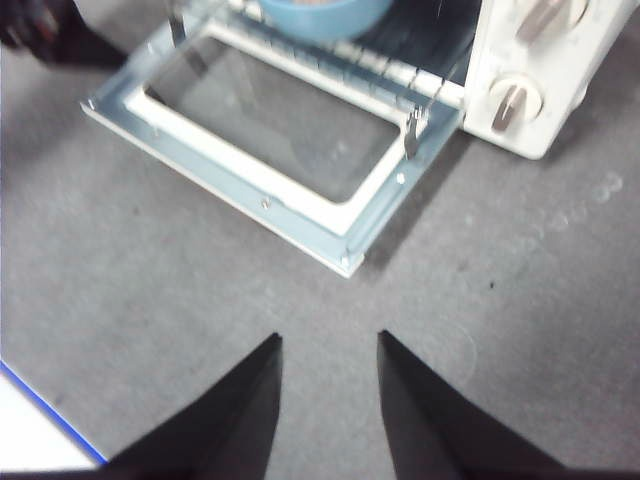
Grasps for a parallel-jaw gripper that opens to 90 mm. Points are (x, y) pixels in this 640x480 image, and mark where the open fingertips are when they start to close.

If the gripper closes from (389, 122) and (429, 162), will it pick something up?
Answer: Yes

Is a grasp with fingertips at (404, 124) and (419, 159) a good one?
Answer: Yes

